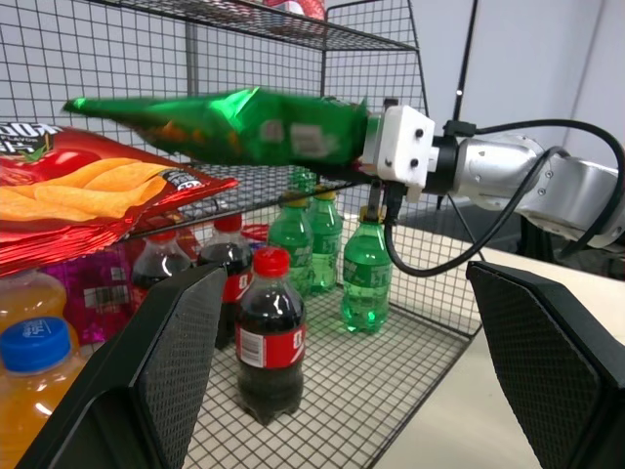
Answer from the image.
Q1. Set the gripper width for the cola bottles at pixel 266,332: how wide is it in inches? Just the number.
A1. 2.2

